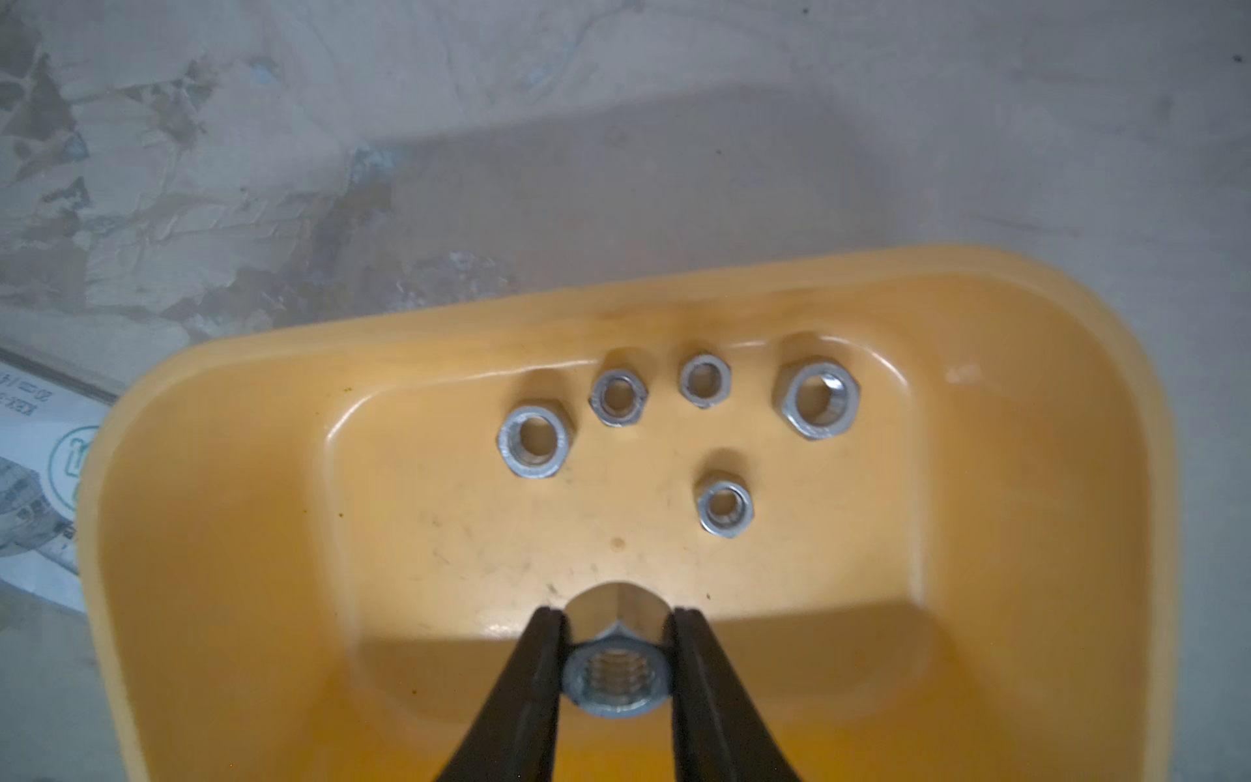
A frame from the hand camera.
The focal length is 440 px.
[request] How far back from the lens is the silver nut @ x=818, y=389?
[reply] 0.153 meters
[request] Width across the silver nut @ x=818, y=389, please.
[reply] 0.027 meters
